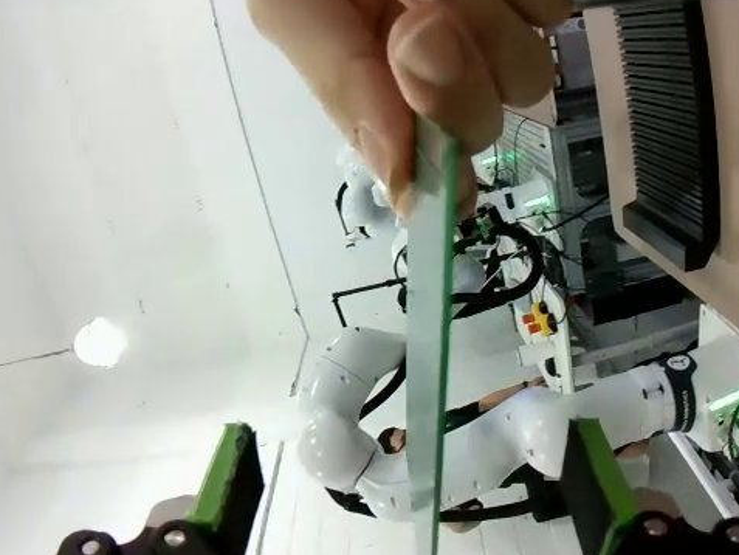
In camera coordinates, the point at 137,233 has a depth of 5.21 metres.
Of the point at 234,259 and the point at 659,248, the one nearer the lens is the point at 659,248.
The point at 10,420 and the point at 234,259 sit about 2.89 metres from each other.
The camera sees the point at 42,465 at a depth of 4.44 metres.
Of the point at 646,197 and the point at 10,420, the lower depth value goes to the point at 646,197.
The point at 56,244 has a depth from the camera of 5.15 metres.
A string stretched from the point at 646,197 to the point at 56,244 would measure 5.76 metres.
